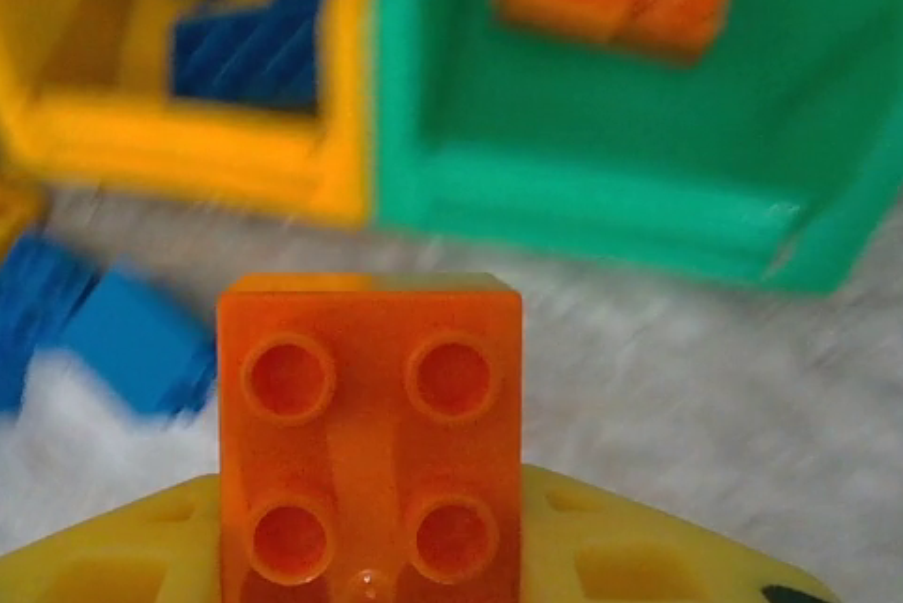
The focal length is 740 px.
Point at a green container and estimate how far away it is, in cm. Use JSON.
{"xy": [751, 166], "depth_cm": 21.7}
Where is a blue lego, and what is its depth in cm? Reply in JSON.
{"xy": [128, 333], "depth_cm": 21.9}
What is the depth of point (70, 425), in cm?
25.2
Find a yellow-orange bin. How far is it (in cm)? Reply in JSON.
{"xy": [45, 0], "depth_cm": 22.5}
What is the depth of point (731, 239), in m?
0.182
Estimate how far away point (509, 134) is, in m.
0.232
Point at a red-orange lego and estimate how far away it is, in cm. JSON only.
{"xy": [370, 389], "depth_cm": 6.9}
